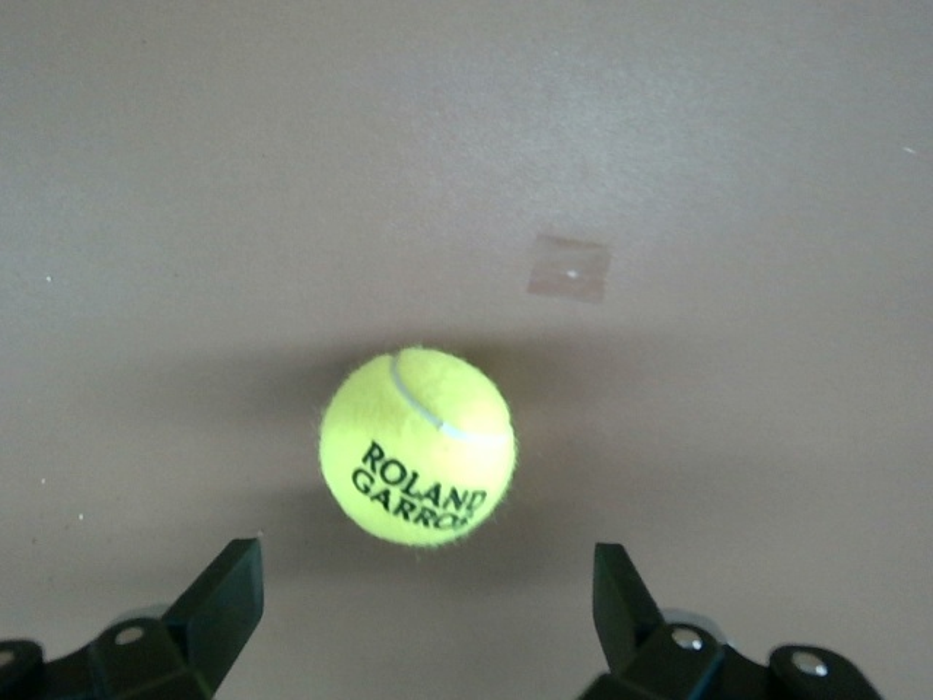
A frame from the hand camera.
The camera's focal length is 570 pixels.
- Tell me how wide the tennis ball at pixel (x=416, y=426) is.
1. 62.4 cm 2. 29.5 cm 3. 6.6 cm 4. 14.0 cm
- 3
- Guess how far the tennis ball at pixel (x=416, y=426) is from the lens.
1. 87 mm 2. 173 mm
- 2
